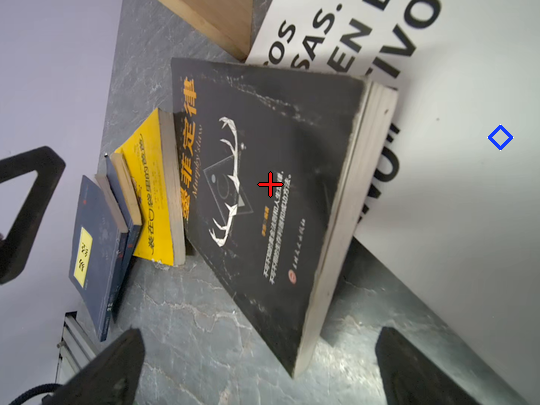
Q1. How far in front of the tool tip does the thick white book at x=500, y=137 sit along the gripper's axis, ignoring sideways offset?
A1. 0.9 inches.

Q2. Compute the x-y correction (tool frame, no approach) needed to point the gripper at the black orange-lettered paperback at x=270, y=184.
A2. 0.3 inches to the right and 1.3 inches up.

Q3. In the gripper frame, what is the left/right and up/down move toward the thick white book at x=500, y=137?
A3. 3.3 inches to the right and 2.6 inches up.

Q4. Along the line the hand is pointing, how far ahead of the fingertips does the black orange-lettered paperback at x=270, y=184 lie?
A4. 2.4 inches.

